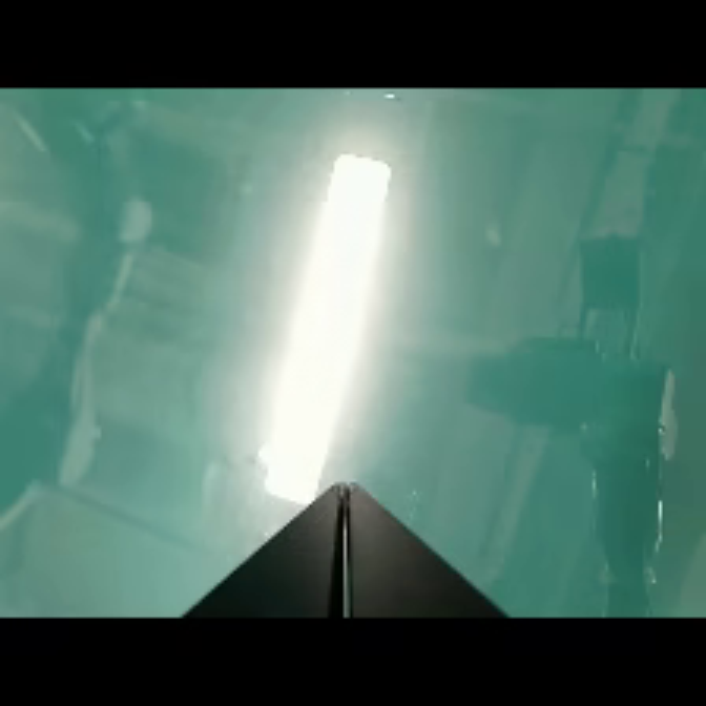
Between point <133, 578> and point <282, 263>, the lens is nearest to point <282, 263>.
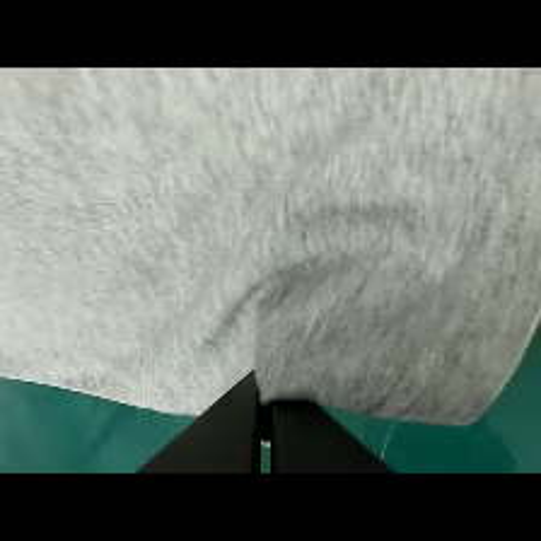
Between point <76, 322> and point <206, 146>, the lens is nearest to point <206, 146>.
